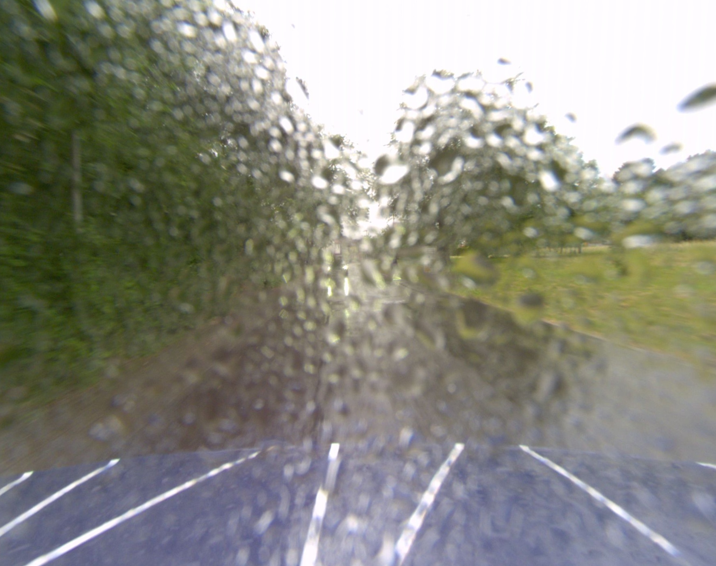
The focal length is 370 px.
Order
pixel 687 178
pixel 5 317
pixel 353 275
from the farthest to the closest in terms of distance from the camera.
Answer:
pixel 687 178
pixel 353 275
pixel 5 317

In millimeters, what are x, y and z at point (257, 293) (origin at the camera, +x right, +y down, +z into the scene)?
(-3428, 327, 12194)

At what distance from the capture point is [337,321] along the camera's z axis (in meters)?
9.48

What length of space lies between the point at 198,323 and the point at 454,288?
39.2 ft

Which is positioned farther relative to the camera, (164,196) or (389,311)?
(389,311)

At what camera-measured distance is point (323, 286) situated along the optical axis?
20174mm

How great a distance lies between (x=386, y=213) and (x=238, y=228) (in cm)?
1912

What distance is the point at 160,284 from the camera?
6529mm

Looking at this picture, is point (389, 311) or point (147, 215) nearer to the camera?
point (147, 215)

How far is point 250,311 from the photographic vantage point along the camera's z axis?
1039cm

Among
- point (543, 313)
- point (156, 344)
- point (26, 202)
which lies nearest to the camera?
point (26, 202)

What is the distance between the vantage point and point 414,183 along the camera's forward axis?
938 inches

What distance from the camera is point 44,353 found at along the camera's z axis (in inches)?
142

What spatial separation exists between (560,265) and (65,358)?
1810cm

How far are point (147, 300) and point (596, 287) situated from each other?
10926 mm

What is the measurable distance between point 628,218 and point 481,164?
69.7 feet

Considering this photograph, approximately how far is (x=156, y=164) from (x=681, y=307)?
9515 mm

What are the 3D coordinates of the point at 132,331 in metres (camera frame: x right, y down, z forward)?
(-3.20, 0.67, 5.04)

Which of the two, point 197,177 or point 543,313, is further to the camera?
point 543,313

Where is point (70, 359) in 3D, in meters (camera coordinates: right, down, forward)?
(-3.40, 0.90, 4.18)

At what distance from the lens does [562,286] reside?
37.4ft

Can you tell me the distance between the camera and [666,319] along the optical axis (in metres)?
7.12

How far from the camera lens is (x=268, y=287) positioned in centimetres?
1531
